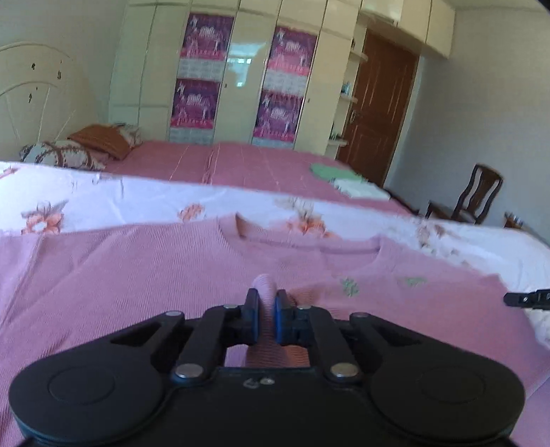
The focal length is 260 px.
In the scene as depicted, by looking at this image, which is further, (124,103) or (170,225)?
(124,103)

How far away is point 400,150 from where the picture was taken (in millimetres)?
3023

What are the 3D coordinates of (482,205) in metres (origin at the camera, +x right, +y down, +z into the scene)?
(1.866, -0.182, 1.821)

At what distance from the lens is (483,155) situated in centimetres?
184.6

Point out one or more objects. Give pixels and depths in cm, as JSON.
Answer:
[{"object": "pink cover", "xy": [239, 162], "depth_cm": 132.1}, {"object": "wooden chair", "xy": [476, 195], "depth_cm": 189.1}, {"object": "pink knit sweater", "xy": [140, 276], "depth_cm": 15.8}, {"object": "brown door", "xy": [377, 102], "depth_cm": 267.4}, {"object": "floral bedsheet", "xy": [133, 202], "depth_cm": 25.0}]

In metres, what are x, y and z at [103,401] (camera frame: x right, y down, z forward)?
(-0.039, 0.041, 0.040)

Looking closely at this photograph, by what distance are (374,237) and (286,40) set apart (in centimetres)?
219.1

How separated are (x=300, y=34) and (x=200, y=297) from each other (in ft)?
7.738

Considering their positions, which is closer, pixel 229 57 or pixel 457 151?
pixel 229 57

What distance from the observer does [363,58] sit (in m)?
2.170

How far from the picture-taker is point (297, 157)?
1680 millimetres

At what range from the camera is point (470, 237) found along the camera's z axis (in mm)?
381

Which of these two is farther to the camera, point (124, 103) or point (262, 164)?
point (124, 103)

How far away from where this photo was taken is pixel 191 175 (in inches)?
45.13

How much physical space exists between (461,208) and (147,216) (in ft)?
8.663

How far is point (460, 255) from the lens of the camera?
314mm

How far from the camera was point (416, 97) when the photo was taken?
8.812ft

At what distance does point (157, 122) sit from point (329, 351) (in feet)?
7.587
